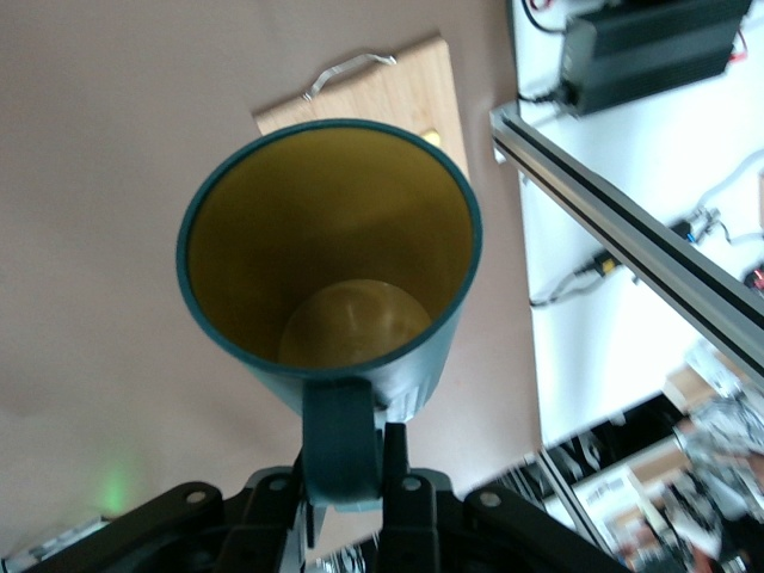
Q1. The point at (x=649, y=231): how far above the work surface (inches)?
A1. 11.3 in

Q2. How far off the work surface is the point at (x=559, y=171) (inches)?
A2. 6.0 in

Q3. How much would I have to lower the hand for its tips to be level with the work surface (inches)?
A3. 18.5 in

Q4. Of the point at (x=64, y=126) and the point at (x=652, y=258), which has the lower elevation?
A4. The point at (x=64, y=126)

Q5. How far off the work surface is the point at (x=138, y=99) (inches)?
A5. 0.0 in

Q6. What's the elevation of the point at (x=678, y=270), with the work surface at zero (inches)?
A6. 13.3 in

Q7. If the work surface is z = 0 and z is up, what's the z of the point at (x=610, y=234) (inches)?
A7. 10.2 in

